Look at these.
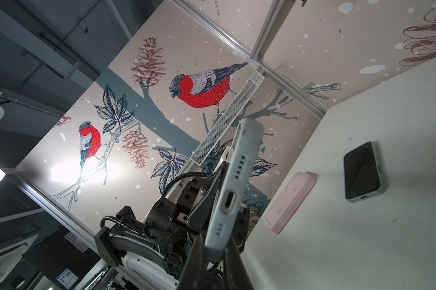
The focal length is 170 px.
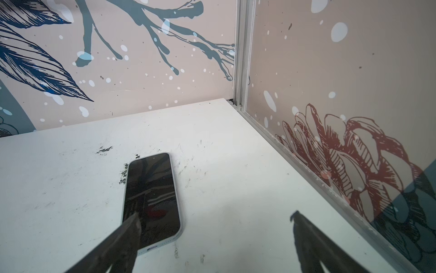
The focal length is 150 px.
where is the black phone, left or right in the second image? left
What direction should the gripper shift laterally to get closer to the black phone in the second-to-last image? right
